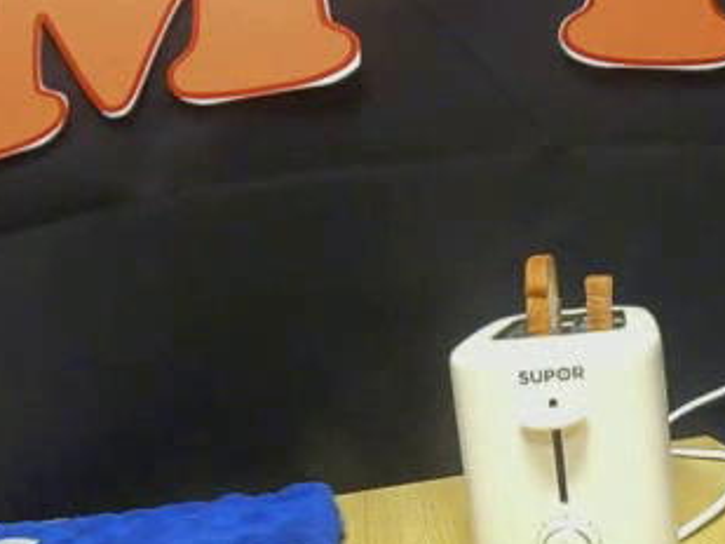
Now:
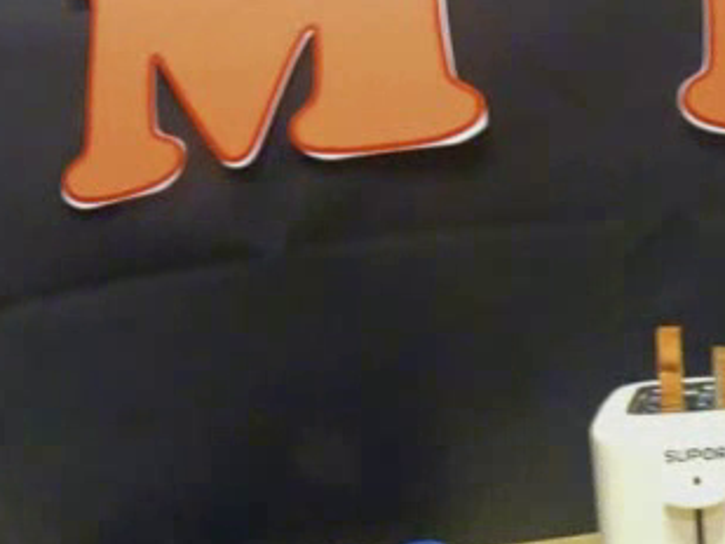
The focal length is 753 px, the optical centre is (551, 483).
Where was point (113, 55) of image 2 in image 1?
[3, 17]
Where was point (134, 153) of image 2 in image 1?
[20, 110]
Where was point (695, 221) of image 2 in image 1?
[575, 156]
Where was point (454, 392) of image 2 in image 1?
[330, 333]
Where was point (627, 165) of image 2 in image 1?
[507, 101]
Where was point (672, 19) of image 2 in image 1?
out of view
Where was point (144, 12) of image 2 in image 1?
out of view
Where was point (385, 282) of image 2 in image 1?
[261, 224]
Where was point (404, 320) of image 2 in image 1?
[280, 261]
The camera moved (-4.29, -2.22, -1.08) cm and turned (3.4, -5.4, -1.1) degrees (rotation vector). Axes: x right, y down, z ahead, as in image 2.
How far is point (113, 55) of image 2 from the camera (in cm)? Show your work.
In image 1: (3, 17)
Lens distortion: too large to triangulate
Estimated depth ≈ 49.6 cm
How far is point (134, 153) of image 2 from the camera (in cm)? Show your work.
In image 1: (20, 110)
Lens distortion: too large to triangulate
Estimated depth ≈ 54.0 cm
